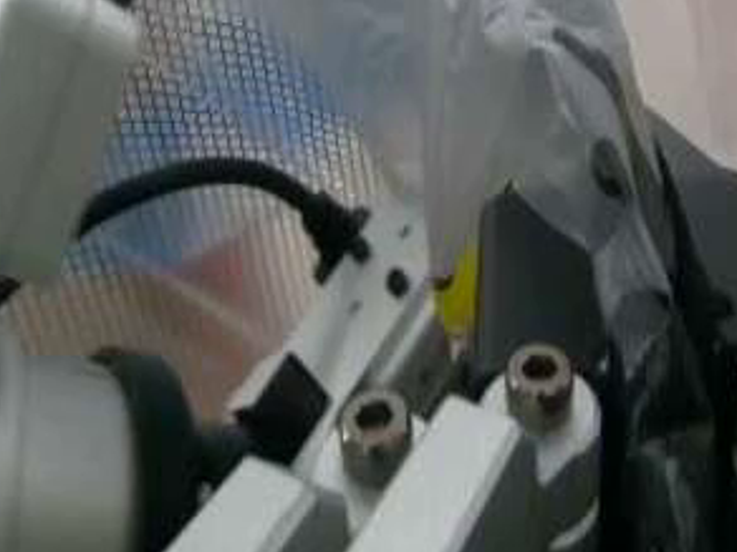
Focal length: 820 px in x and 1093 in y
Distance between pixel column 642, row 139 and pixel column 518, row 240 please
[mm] 20 millimeters
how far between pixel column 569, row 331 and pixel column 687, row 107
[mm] 435 millimeters
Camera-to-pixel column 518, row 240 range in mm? 107 millimeters
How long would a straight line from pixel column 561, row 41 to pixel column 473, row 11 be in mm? 20 millimeters
